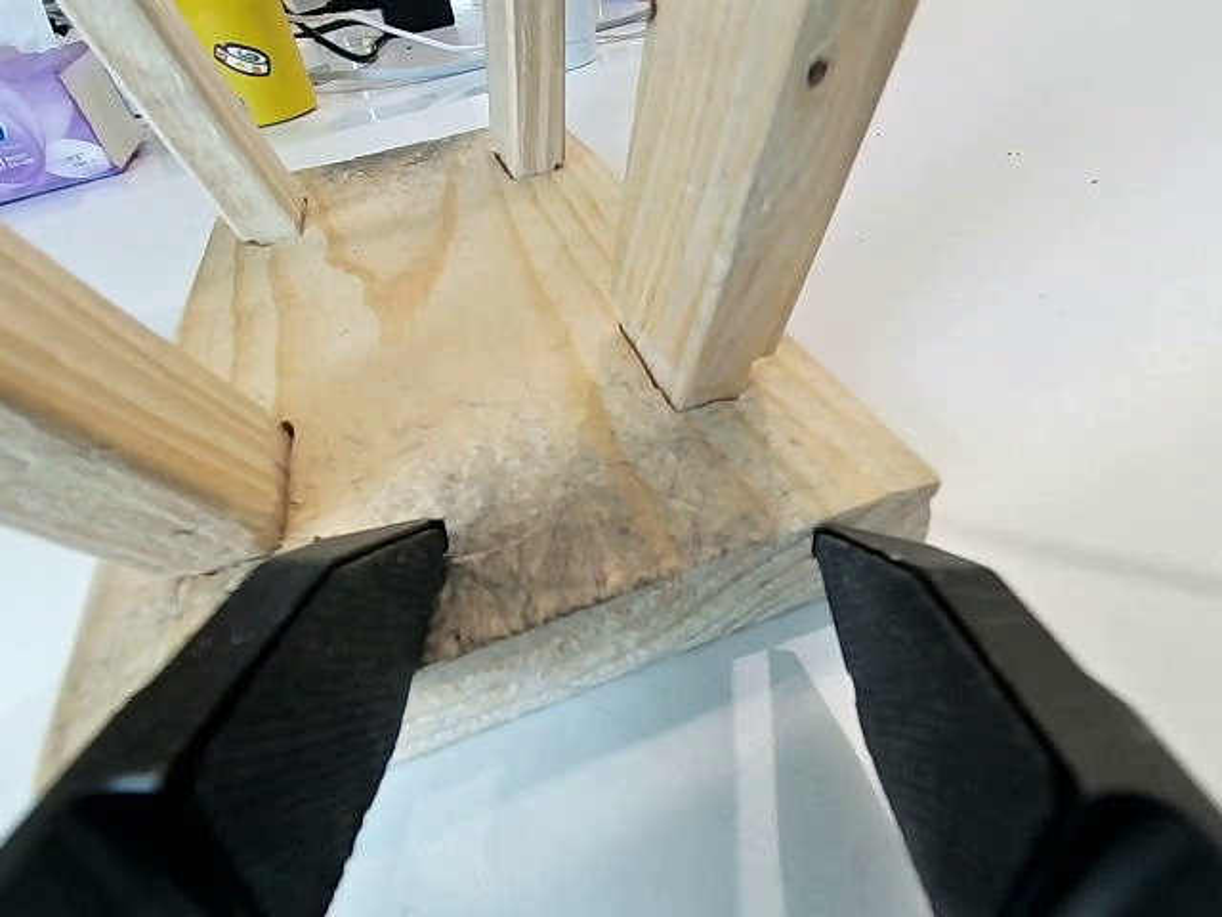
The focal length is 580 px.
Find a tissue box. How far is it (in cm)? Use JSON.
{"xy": [69, 132], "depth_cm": 34.4}
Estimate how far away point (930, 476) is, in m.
0.099
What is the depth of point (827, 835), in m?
0.098
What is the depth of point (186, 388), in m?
0.101
